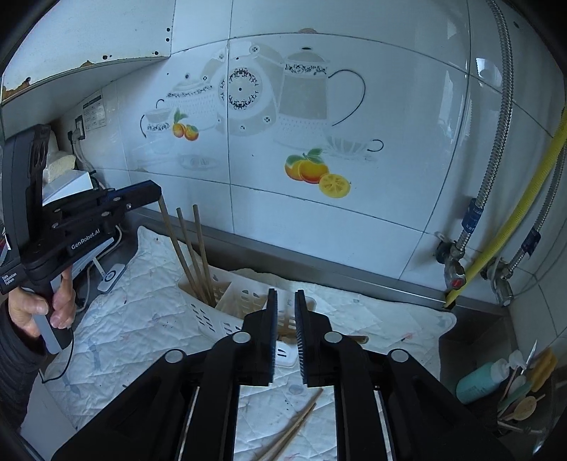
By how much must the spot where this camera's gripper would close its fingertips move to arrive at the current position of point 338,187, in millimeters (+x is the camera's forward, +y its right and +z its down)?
(174, 79, -114)

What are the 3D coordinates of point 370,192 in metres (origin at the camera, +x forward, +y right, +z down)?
(0.288, 0.125, -0.070)

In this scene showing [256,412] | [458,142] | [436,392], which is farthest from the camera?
[256,412]

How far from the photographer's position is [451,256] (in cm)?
25.4

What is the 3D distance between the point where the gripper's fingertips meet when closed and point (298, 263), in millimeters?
262

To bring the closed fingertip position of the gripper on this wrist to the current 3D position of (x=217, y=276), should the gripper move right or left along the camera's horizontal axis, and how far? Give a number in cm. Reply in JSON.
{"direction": "left", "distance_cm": 10.3}

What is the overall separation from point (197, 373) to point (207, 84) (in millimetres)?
364

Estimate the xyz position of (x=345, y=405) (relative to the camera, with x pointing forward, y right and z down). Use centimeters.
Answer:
(4.5, 1.7, 4.5)

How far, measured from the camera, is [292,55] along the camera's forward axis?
0.678 ft

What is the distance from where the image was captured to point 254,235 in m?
0.417

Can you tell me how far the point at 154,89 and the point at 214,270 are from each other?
363 mm

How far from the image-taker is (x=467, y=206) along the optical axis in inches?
9.19

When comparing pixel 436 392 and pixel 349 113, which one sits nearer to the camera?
pixel 436 392

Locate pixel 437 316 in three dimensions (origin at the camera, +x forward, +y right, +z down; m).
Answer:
(0.322, 0.293, 0.143)

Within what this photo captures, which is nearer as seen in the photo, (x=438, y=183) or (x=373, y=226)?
(x=438, y=183)

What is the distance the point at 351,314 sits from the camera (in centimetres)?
38.8

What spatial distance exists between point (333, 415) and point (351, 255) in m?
0.280

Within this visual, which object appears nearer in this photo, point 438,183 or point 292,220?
point 438,183

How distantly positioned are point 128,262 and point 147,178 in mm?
241

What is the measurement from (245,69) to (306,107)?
10.8cm

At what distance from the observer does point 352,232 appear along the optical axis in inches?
13.32

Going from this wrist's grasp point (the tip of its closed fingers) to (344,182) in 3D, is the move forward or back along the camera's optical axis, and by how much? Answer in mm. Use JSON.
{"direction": "forward", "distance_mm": 165}

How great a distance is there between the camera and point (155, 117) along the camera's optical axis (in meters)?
0.324

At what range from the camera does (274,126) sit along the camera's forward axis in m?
0.279

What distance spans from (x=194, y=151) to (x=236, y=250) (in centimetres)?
20.9

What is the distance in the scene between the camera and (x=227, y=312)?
309 mm

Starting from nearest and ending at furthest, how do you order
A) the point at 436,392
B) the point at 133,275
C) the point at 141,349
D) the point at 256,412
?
the point at 436,392, the point at 256,412, the point at 141,349, the point at 133,275
